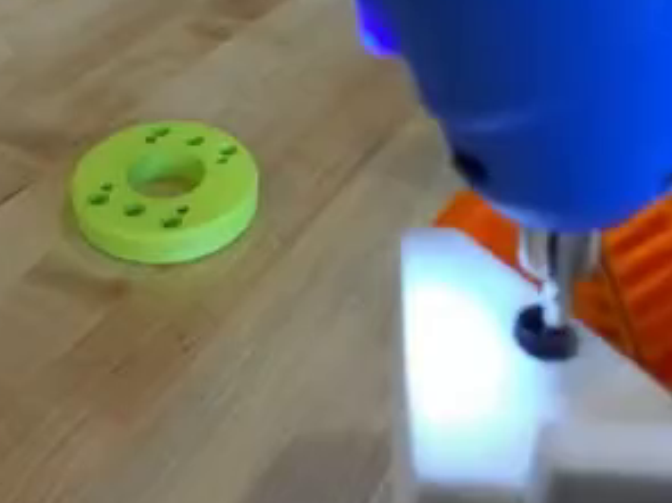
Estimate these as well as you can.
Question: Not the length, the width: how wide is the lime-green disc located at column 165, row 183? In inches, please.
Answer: Approx. 3.5 inches

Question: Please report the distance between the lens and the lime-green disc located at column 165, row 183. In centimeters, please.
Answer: Approx. 42.6 centimeters

